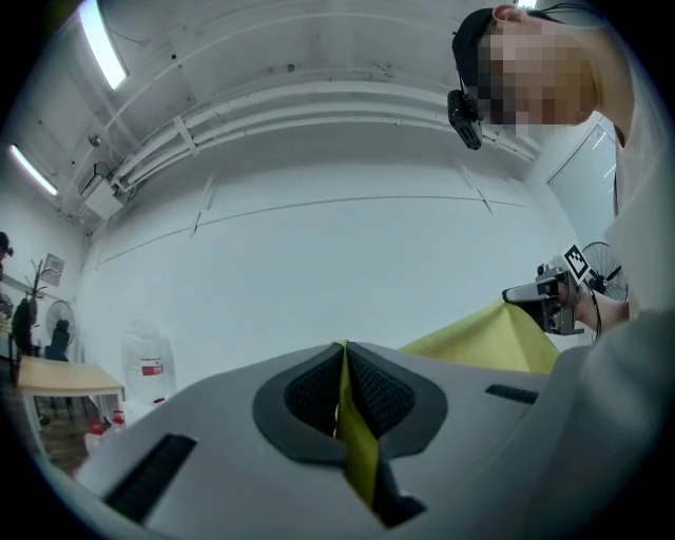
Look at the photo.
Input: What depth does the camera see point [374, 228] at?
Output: 953 millimeters.
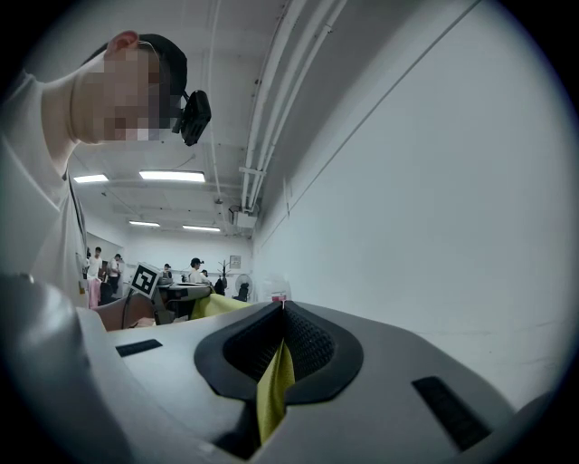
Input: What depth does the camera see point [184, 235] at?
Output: 4723 millimeters.
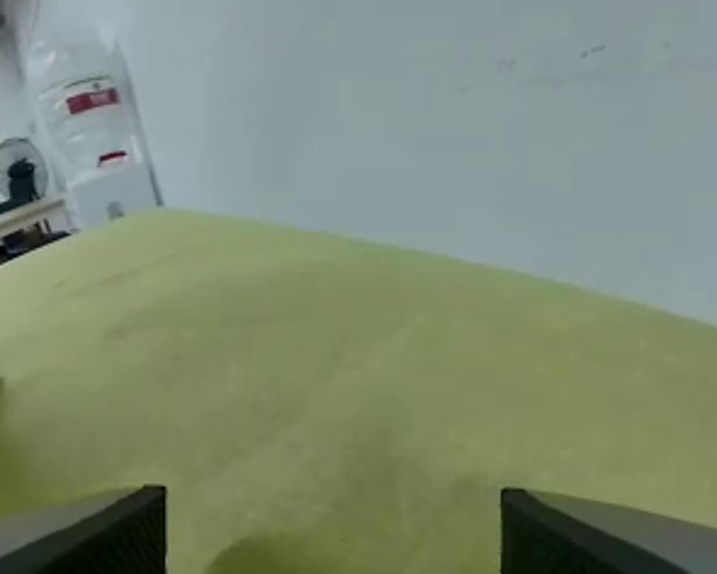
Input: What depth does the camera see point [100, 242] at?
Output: 482 millimeters.
